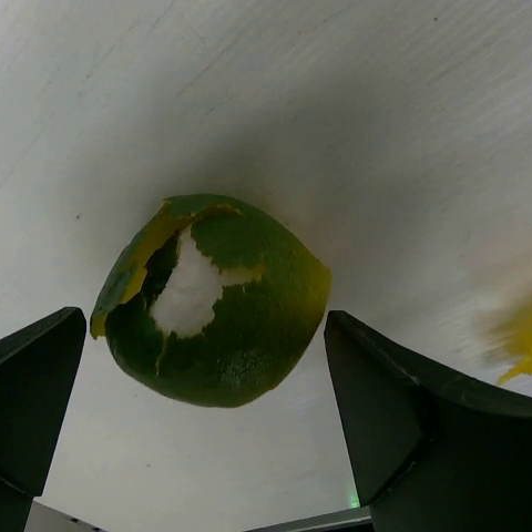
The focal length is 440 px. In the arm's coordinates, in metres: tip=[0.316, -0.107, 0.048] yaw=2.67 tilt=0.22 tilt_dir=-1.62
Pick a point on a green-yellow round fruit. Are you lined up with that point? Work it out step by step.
Green-yellow round fruit: pixel (222, 359)
Spot straight below the gripper: (202, 319)
Gap right in the image ≈ 0.009 m
Gap up in the image ≈ 0.010 m (measured in the arm's xy plane; from this camera angle, the point appears below the landing spot)
Image right, in the arm's axes = (cos(yaw), sin(yaw)) = (cos(2.67), sin(2.67)) = (-0.891, 0.454)
Image up, in the arm's axes = (-sin(yaw), cos(yaw)) = (-0.454, -0.891)
Move = gap right · image right + gap up · image up = 0.009 · (-0.891, 0.454) + 0.010 · (-0.454, -0.891) = (-0.013, -0.005) m
Target = tip + move = (0.316, -0.107) + (-0.013, -0.005) = (0.303, -0.112) m
Length of the move = √((-0.013)² + (-0.005)²) = 0.014 m
Lined up (within 0.02 m)? 0.014 < 0.02, so yes
